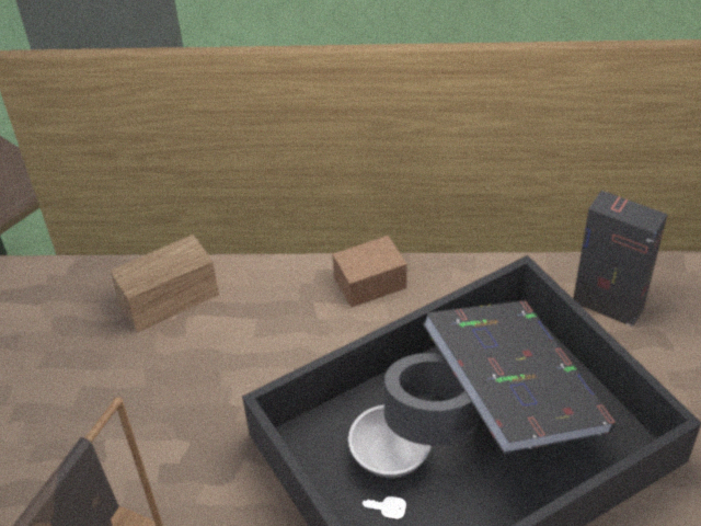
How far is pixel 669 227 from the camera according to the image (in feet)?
5.801

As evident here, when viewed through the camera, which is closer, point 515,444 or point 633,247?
point 515,444

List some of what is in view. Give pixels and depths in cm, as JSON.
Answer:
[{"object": "box", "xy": [618, 256], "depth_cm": 124.5}, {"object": "bowl", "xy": [383, 446], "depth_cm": 119.2}, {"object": "block", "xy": [164, 283], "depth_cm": 130.4}]

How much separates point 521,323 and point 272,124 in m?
0.597

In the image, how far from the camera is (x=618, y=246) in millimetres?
1234

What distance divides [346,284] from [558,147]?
505mm

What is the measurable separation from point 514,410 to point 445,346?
113 mm

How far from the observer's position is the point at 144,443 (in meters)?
1.216

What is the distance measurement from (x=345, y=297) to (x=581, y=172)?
1.756 feet

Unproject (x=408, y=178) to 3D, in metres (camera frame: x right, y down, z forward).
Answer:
(0.094, -0.138, 1.704)

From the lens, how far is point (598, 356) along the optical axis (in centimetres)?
122.9

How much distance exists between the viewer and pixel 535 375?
1.152 meters

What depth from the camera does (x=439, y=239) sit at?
1.804 metres

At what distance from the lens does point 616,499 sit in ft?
3.682

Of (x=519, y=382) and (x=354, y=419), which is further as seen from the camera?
(x=354, y=419)

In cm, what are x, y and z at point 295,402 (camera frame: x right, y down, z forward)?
(-6.4, 16.2, 120.9)

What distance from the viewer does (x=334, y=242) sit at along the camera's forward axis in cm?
181.6

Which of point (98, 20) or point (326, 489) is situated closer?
point (326, 489)
